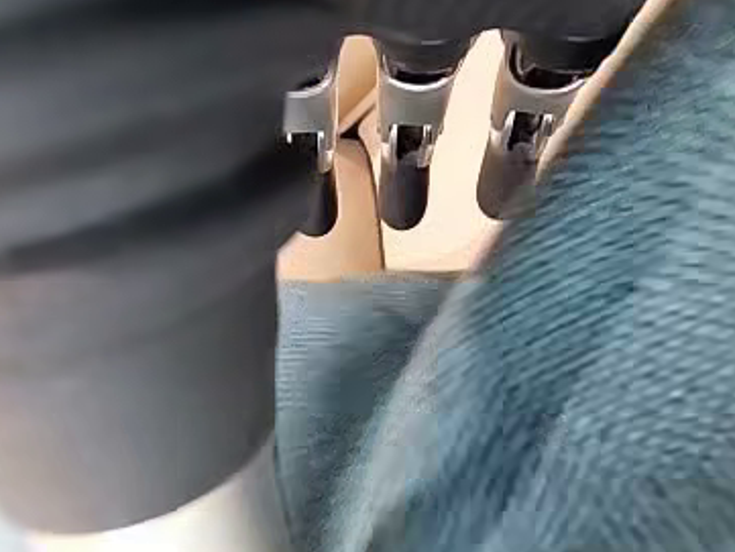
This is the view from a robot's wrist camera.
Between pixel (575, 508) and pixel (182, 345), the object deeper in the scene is pixel (575, 508).
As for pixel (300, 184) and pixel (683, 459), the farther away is pixel (683, 459).
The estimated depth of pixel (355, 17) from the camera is 7.2 cm.
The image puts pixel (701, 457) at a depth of 8.6 cm.
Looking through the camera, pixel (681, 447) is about 8.7 cm away.
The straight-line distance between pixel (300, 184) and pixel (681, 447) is 6.6 cm.
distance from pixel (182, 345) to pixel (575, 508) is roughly 6.0 cm
